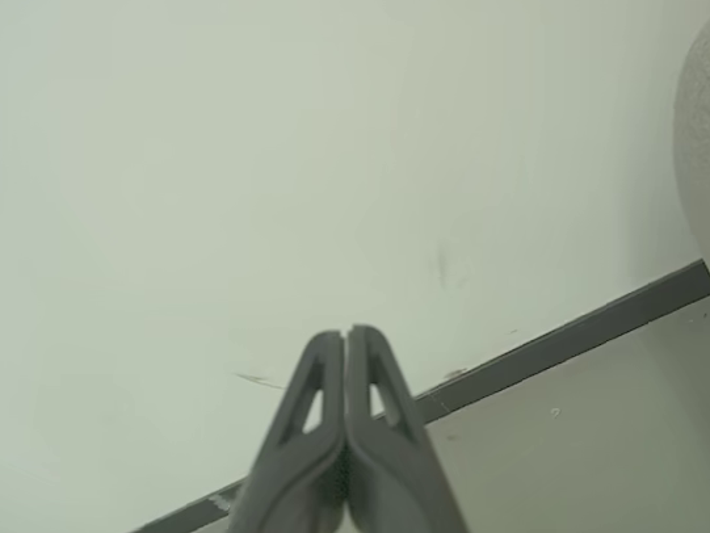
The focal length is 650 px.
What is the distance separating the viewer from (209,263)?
0.658 meters

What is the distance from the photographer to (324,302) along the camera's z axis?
687 millimetres

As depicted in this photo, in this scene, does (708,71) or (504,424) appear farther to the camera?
(504,424)

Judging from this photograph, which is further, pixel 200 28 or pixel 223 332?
pixel 223 332

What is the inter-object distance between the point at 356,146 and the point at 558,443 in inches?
13.92

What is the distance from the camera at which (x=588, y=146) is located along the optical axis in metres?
0.585

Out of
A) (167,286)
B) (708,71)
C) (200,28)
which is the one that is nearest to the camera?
(708,71)

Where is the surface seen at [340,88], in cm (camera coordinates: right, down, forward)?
(-1.2, -14.6, 55.4)

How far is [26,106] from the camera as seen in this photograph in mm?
563

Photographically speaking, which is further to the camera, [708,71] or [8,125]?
[8,125]

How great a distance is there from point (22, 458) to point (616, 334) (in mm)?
772

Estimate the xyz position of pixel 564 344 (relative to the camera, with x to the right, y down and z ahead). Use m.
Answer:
(0.226, 0.085, 0.715)

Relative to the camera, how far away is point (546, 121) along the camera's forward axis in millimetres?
572

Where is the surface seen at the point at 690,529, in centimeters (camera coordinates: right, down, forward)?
(27.0, 21.1, 52.1)

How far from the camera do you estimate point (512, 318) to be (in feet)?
2.299

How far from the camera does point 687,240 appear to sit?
643mm

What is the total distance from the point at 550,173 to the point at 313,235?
0.223 m

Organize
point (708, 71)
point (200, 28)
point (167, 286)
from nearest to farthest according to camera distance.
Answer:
point (708, 71) → point (200, 28) → point (167, 286)

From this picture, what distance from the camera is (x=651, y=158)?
0.592 meters

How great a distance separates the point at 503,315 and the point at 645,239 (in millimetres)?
152

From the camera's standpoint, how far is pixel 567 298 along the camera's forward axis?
0.686 meters

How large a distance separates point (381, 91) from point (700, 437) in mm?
404

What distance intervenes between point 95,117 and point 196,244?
15.0cm
